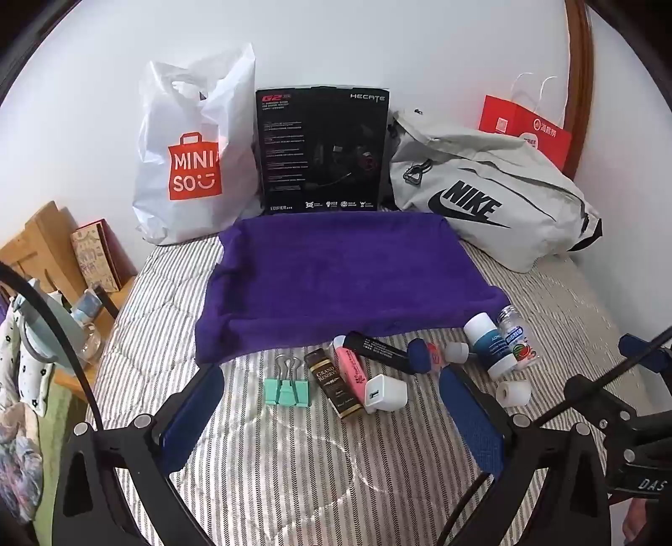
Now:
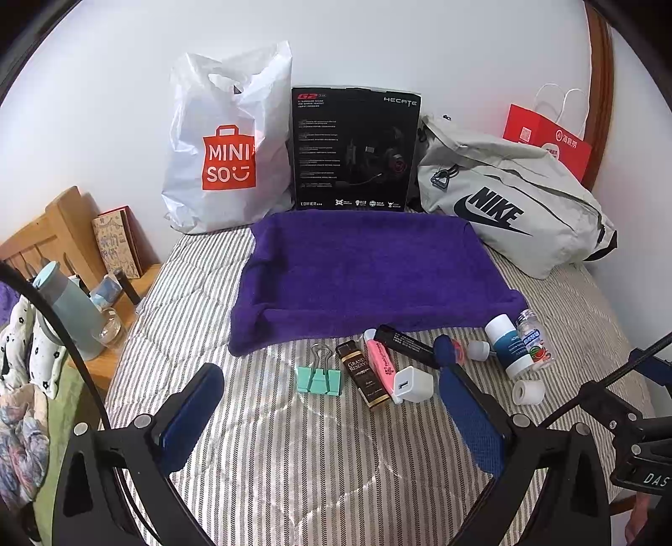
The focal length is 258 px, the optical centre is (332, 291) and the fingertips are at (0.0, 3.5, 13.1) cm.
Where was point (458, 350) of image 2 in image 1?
[434, 354]
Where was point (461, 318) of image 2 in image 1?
[438, 319]
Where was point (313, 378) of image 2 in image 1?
[280, 390]
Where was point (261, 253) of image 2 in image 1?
[228, 262]
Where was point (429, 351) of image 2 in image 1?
[403, 357]
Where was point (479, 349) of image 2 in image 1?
[458, 351]
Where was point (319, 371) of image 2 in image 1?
[286, 382]
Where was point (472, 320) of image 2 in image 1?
[451, 320]
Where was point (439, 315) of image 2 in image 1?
[414, 316]
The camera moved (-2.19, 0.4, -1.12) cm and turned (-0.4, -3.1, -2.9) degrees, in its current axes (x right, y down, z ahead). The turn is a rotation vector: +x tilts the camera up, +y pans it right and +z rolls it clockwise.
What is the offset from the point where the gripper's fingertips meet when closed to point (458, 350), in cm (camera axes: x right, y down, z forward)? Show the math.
Same point in image 1: (434, 354)
Lens distortion: too large to triangulate
Depth ~ 24.7 cm
Right of the camera ~ 13.5 cm
Down from the camera ~ 6.3 cm
From the fingertips = (right, down, depth) - fingertips = (13.5, 6.3, 24.7) - (0.0, 3.5, 13.1) = (13.5, 2.8, 11.6) cm
Would closing now pinch that exact spot? no
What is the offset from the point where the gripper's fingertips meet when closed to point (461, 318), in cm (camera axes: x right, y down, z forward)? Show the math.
Same point in image 1: (438, 319)
Lens distortion: small
Without the rotation = (438, 319) rotated by (0.4, 3.1, 2.9) degrees = (453, 324)
Shift in x = 453 - 461 = -8 px, too small to triangulate
Depth ~ 27.5 cm
Right of the camera ~ 15.2 cm
Down from the camera ~ 3.2 cm
From the fingertips = (right, down, depth) - fingertips = (15.2, 3.2, 27.5) - (0.0, 3.5, 13.1) = (15.2, -0.3, 14.4) cm
Would closing now pinch that exact spot? no
